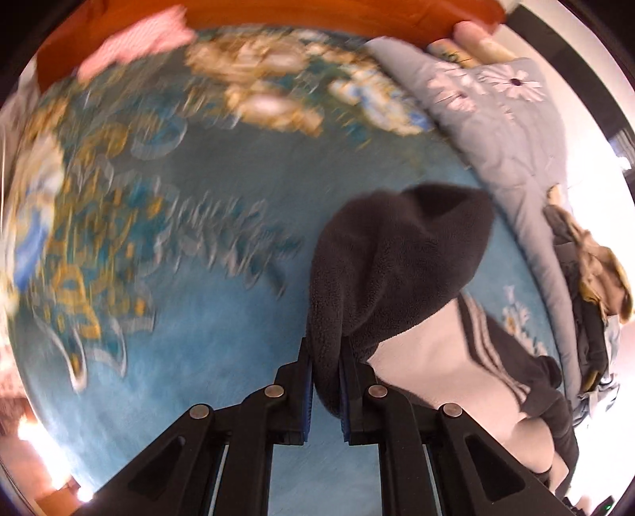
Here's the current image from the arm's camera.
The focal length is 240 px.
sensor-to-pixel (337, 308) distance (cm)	11
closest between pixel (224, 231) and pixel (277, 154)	pixel (224, 231)
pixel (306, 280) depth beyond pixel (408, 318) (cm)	5
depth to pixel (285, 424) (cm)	6
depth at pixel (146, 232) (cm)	14
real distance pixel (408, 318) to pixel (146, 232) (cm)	18
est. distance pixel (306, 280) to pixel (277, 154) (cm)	12
